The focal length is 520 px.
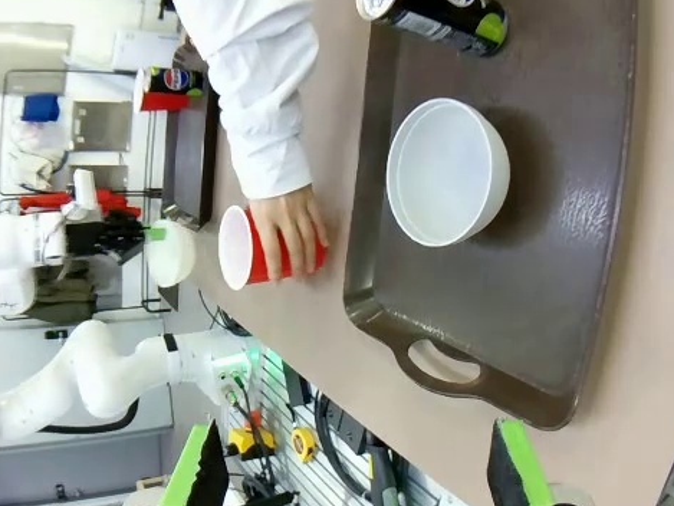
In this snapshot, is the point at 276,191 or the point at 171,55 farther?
the point at 171,55

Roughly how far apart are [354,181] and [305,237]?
83 millimetres

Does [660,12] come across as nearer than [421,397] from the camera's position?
Yes

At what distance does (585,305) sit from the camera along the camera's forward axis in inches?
13.40

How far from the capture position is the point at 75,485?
161.34 inches

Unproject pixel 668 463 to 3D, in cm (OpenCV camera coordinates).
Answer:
(22.2, 13.7, 27.8)

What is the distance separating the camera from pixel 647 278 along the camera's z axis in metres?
0.299

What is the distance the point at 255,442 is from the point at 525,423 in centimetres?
84.0

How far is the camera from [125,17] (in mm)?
3802

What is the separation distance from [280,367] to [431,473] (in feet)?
2.011

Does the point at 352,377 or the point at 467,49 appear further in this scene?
the point at 352,377

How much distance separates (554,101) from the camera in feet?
1.163

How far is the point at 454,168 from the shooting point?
0.434m

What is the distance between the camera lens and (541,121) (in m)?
0.366

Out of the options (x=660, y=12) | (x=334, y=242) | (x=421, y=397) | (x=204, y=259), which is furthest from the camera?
(x=204, y=259)

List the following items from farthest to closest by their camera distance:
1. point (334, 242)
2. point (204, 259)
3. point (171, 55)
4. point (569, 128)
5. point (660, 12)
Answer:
point (171, 55), point (204, 259), point (334, 242), point (569, 128), point (660, 12)

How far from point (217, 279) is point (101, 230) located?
24.7cm

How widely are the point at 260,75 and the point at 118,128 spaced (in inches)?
158.24

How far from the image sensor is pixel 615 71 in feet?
1.017

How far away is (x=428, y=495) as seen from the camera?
686 mm

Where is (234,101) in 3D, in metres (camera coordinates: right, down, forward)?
(-0.102, -0.153, 0.503)

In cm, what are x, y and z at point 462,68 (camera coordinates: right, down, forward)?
(10.8, -16.3, 43.0)

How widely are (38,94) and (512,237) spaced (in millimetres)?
4271
